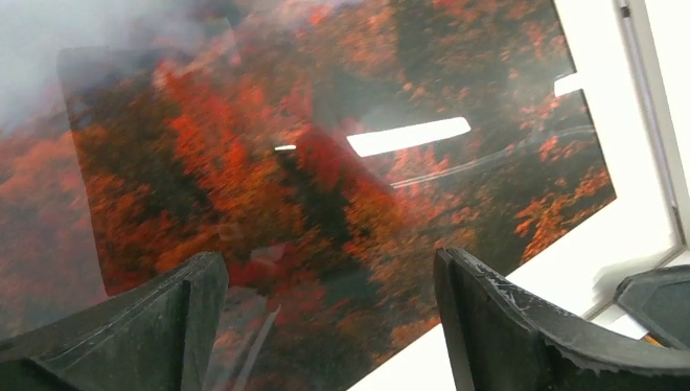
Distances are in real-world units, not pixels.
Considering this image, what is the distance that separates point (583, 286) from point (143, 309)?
20.6 cm

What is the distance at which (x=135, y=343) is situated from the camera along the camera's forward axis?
89 mm

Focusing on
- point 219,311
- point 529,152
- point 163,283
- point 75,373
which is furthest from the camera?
point 529,152

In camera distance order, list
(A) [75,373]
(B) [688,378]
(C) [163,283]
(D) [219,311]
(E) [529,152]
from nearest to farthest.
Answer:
1. (B) [688,378]
2. (A) [75,373]
3. (C) [163,283]
4. (D) [219,311]
5. (E) [529,152]

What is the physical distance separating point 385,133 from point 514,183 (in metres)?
0.068

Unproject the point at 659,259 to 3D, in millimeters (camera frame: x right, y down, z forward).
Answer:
(160, 33, 224)

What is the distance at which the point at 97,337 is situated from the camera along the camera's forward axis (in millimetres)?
79

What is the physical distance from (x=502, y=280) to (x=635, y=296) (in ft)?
0.386

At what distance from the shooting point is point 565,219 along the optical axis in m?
0.218

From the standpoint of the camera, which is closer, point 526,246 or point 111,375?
point 111,375

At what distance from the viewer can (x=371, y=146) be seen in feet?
0.656

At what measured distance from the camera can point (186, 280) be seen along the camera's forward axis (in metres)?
0.114

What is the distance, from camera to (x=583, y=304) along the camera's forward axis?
22.0 centimetres

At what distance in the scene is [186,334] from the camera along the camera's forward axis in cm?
11.5

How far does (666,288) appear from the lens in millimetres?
192

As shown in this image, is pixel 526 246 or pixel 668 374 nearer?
pixel 668 374

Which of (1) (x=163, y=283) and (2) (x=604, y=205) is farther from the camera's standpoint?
(2) (x=604, y=205)

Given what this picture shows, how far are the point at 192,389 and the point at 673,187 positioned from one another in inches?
9.02

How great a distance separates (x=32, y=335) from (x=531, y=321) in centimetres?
9.1

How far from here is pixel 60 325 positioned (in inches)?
3.42

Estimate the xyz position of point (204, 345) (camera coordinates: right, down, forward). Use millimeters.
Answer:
(-40, 43, 130)

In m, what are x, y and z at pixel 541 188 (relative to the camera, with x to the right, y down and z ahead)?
(0.095, -0.003, 0.214)

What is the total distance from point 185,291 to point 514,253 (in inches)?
6.29
